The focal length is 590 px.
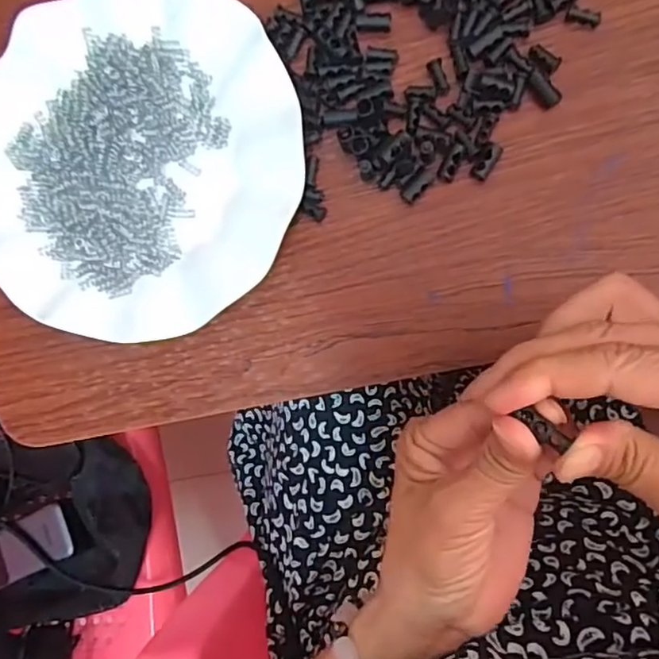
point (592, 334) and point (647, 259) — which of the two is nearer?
point (592, 334)

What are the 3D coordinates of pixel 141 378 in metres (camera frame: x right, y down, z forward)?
(-0.108, 0.029, 0.345)

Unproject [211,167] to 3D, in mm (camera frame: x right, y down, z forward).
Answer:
(-65, -89, 333)

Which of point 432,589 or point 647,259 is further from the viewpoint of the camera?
point 647,259

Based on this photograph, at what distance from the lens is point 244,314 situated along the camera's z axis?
333mm

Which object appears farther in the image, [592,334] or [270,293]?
[270,293]

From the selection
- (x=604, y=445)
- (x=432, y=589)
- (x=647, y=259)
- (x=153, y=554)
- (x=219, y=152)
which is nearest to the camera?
(x=604, y=445)

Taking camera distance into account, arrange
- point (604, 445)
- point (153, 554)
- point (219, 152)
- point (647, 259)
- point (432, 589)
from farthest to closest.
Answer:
point (153, 554)
point (219, 152)
point (647, 259)
point (432, 589)
point (604, 445)

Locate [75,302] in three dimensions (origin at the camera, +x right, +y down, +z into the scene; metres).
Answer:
(-0.138, -0.014, 0.327)

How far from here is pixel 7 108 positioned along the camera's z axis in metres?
0.340

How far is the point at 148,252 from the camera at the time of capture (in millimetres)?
333

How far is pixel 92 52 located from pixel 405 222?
0.638ft

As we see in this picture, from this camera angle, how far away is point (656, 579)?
323mm

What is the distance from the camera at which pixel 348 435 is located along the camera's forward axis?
1.390ft

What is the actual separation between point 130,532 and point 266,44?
1.473 feet

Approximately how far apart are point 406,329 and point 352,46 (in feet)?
0.500

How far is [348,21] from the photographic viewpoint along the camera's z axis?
1.051 ft

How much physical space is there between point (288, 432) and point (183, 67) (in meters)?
0.256

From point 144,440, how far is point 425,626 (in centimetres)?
40.5

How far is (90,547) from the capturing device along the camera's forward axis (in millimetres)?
553

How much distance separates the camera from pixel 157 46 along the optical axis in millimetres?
329

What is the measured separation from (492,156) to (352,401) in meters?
0.198

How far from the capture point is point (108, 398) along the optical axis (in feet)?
1.142
